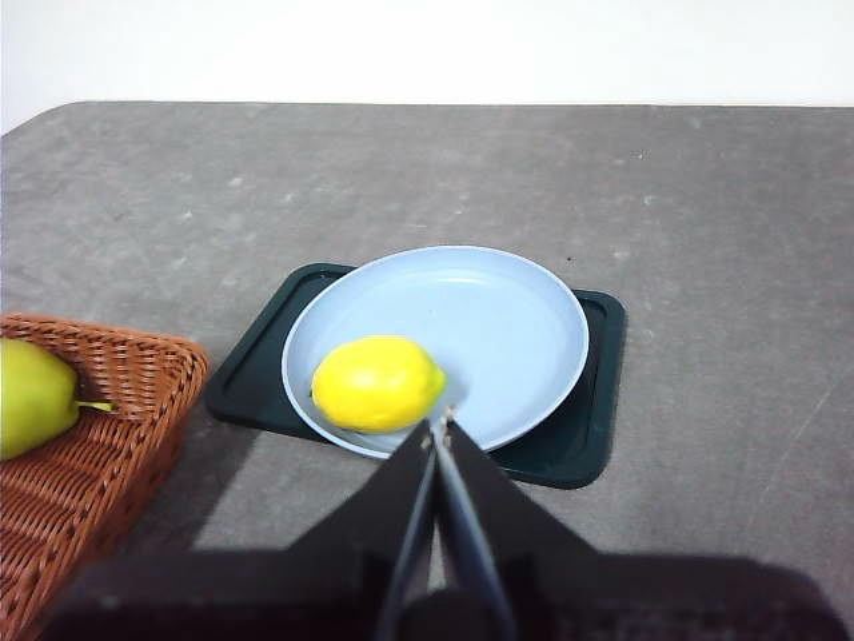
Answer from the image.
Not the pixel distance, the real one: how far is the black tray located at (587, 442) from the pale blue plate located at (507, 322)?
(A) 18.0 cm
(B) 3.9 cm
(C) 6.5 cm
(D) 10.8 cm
(D) 10.8 cm
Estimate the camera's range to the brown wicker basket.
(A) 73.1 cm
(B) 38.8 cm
(B) 38.8 cm
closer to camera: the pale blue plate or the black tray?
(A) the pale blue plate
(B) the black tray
(B) the black tray
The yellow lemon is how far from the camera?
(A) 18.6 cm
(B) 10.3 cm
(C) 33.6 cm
(C) 33.6 cm
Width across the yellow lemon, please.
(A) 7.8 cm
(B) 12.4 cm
(A) 7.8 cm
